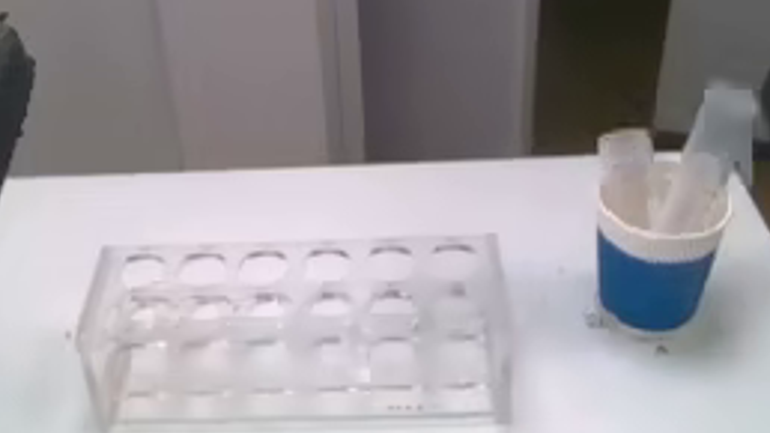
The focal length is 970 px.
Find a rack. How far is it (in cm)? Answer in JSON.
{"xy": [299, 332], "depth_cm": 53.7}
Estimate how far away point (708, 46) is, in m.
1.75
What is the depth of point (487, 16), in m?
1.42
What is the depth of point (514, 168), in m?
0.74
